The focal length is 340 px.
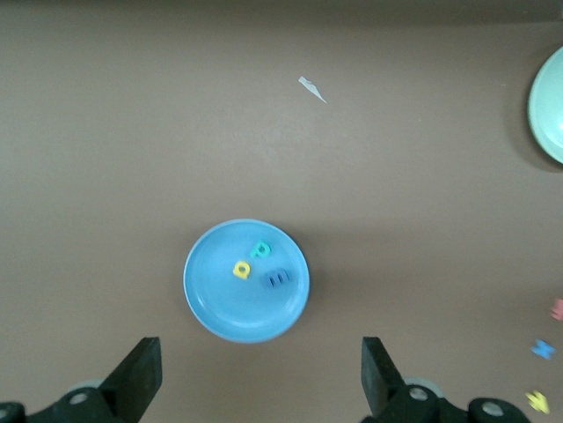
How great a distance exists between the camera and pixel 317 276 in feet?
1.836

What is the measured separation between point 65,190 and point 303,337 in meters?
0.458

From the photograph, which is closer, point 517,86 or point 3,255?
point 517,86

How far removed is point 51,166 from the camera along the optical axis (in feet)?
1.787

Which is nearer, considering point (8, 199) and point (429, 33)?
point (429, 33)

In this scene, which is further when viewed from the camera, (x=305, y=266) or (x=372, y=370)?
(x=305, y=266)

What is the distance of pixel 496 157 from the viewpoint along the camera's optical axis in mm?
536

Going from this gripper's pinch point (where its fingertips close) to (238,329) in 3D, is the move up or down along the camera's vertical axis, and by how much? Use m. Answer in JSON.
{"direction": "down", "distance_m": 0.123}

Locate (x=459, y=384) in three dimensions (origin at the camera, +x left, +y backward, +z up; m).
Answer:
(-0.299, -0.577, -0.289)

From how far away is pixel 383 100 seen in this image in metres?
0.529

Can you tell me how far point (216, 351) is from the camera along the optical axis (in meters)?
0.575

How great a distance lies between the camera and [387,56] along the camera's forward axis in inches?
20.54

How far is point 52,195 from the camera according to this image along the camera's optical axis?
54.9cm

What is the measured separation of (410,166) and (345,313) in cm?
26.0

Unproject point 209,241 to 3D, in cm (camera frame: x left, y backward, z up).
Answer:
(11.8, -54.0, -4.0)

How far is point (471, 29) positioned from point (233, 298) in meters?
0.560

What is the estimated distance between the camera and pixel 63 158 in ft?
1.781

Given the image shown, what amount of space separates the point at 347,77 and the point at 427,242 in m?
0.291

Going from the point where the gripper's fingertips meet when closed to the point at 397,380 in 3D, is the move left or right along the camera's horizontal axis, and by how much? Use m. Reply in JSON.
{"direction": "right", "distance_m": 0.049}

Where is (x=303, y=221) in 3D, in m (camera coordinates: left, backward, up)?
(-0.030, -0.550, -0.010)

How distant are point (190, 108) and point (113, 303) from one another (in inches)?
13.62

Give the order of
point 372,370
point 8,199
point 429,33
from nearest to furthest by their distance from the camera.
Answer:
point 372,370 < point 429,33 < point 8,199

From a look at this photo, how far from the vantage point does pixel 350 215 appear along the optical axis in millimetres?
548

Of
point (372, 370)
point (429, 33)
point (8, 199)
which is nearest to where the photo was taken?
point (372, 370)

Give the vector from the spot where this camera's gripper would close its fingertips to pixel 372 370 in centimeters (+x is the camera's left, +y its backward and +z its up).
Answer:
(-4.4, 3.4, 0.3)

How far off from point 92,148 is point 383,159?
46.4 cm

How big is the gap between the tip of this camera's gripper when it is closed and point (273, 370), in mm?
460
